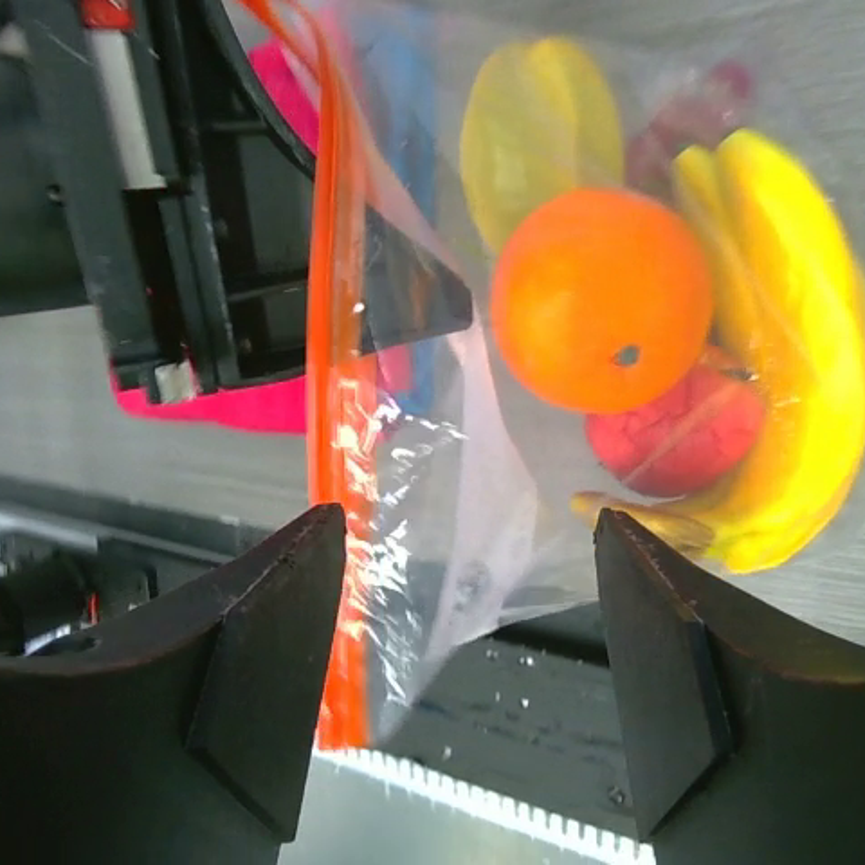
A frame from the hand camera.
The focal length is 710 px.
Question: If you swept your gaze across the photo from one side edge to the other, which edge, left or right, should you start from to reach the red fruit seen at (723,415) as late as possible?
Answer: left

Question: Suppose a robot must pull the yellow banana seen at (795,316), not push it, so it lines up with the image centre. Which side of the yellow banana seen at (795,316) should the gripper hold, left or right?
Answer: left

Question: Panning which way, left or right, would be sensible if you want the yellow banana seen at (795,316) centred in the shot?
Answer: right

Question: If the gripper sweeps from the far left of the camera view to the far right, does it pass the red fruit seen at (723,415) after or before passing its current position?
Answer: after

